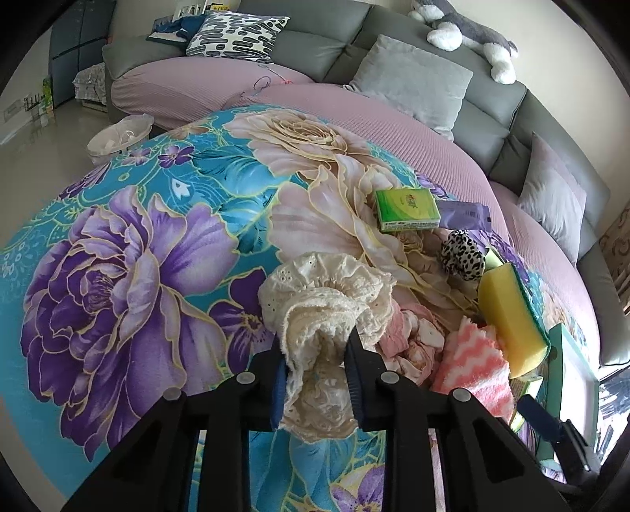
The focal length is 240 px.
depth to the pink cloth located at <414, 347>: 6 inches
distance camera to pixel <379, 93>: 24 inches
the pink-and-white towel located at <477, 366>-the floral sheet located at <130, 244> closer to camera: the pink-and-white towel
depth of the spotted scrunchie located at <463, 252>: 8 inches
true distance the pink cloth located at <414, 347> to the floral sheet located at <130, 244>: 9 inches
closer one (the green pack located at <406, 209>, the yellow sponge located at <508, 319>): the yellow sponge
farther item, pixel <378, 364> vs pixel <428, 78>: pixel <428, 78>
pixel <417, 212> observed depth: 9 inches
